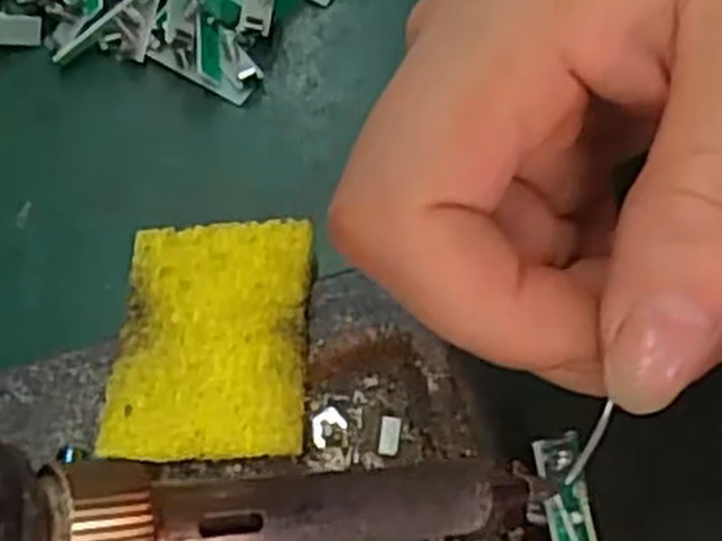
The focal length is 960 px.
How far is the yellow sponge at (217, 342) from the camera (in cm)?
21.1
